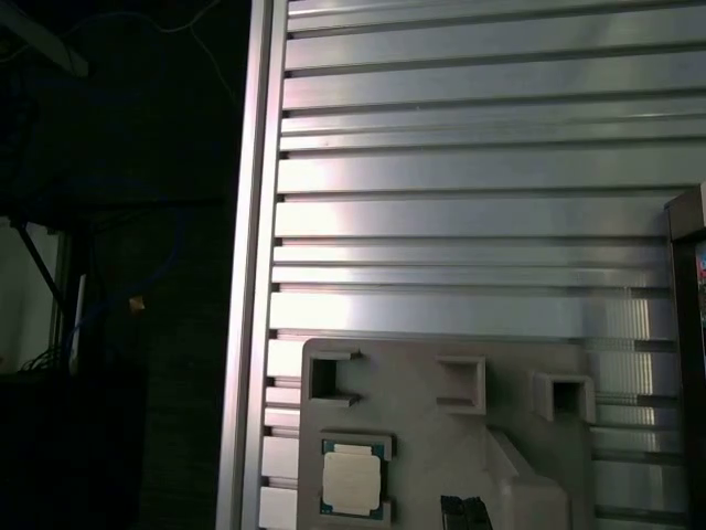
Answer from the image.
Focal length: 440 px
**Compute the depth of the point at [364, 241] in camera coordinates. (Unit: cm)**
36 centimeters.

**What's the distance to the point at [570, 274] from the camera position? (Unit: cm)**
34 centimeters.

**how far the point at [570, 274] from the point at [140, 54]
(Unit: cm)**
142 centimeters.

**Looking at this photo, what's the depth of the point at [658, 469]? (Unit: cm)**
32 centimeters.

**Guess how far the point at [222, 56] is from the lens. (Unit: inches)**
51 inches.

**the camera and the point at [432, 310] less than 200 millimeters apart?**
No.

